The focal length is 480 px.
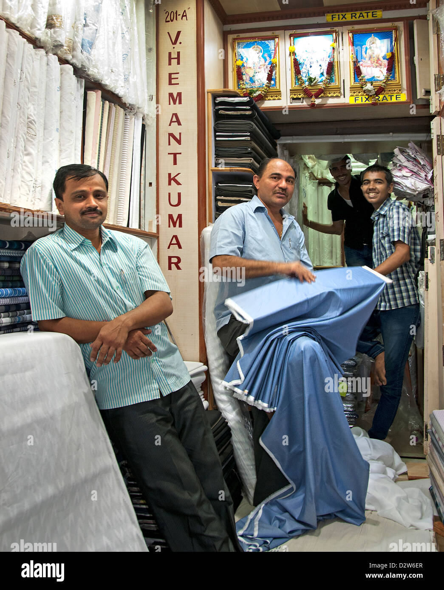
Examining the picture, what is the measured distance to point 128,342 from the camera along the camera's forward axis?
1633 mm

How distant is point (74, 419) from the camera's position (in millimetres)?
1429

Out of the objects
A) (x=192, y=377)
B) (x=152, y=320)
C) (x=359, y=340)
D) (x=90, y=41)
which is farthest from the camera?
(x=359, y=340)

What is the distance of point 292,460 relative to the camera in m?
2.02

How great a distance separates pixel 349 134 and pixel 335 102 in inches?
19.8

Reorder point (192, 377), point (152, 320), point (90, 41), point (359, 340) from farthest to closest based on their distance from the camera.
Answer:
point (359, 340)
point (192, 377)
point (90, 41)
point (152, 320)

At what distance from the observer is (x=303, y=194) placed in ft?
12.6

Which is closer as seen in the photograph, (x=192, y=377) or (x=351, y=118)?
(x=192, y=377)

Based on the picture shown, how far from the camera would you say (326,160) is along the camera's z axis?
152 inches

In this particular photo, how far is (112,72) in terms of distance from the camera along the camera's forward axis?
2.24 m

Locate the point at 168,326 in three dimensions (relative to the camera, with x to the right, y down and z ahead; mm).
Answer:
(-314, 184, 2803)

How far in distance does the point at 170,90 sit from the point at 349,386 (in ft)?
7.45

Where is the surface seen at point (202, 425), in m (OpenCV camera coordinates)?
(-0.07, 0.49, 1.79)

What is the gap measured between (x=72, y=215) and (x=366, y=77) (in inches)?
95.3

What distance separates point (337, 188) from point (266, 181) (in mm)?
1326

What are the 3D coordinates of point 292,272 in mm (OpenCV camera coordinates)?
(338, -106, 2295)

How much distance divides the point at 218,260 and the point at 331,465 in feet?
3.54

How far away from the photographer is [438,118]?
269 cm

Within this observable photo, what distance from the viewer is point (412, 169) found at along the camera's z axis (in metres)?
3.22

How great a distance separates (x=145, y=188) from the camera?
9.12ft

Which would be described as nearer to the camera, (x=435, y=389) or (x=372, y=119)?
(x=435, y=389)

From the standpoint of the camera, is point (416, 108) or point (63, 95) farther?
point (416, 108)
